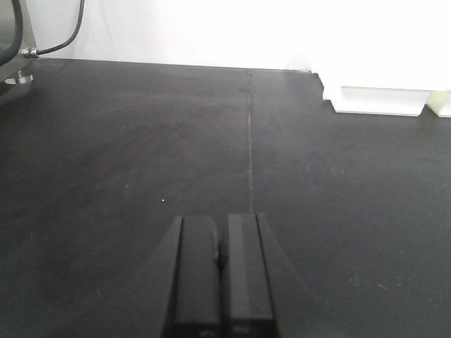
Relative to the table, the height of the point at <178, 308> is 171 mm.
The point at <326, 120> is 0 mm above the table.
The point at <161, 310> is 176 mm above the table.
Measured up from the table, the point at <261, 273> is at 171 mm.
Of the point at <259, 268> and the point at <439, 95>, the point at <259, 268> is higher.
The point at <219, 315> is 171 mm above the table.
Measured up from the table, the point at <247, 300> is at 172 mm.
